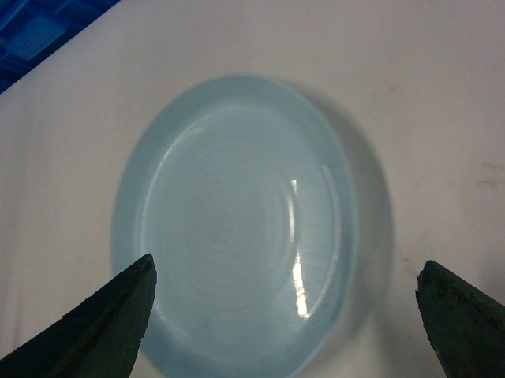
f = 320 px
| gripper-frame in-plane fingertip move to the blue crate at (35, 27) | Left 0.27 m, up 0.06 m |
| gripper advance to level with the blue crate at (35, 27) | 0.34 m |
